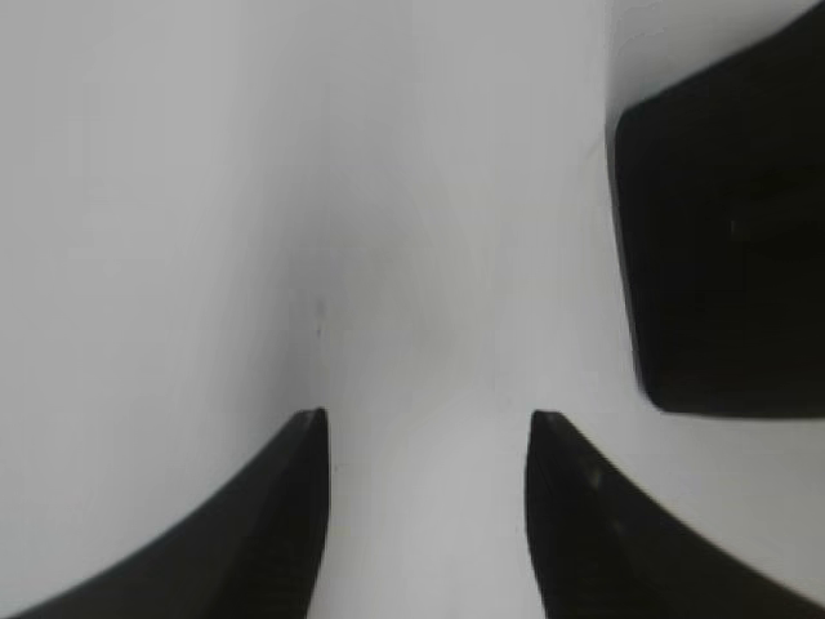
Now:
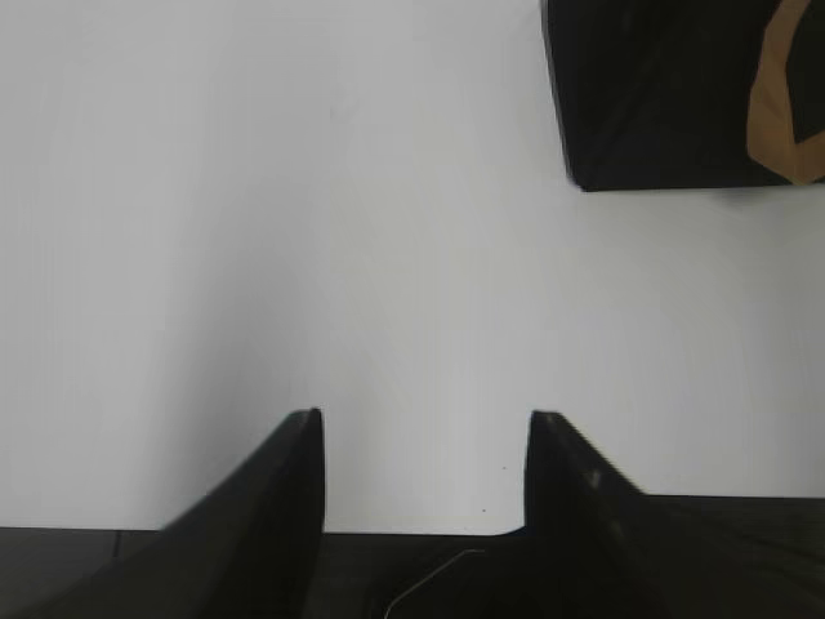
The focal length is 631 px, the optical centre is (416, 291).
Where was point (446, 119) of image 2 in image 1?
[418, 320]
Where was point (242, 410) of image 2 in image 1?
out of view
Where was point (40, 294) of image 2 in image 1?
out of view
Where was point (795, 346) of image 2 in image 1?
out of view
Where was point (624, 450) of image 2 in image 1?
out of view
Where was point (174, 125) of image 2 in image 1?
[62, 357]
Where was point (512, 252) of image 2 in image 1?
[512, 520]
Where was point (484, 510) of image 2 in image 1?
out of view
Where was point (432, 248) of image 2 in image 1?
[402, 518]
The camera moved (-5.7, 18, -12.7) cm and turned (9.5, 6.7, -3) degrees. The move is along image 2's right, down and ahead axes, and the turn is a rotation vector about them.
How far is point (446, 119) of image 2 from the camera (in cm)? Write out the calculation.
Match in image 1: (418, 320)
Lens distortion: small
With the camera's turn undone = (418, 320) rotated by (-9.5, -6.7, 3) degrees = (339, 425)
Shift in y = 425 - 119 = 306 px
Pixels from centre = 425 - 291 = 134 px
Depth = (focal length * move down - pixels from centre * move ahead) / shift = (631 * 18 - 134 * (-12.7)) / 306 = (11358 - (-1701.8)) / 306 = 13059.8 / 306 = 42.7 cm
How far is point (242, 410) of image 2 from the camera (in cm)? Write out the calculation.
Match in image 1: out of view, so can't triangulate
Depth by eye: about 36.5 cm
